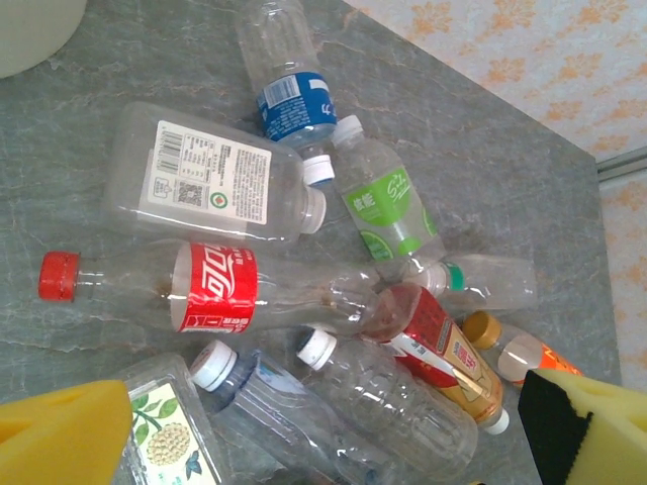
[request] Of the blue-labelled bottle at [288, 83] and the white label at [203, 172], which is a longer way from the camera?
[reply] The blue-labelled bottle
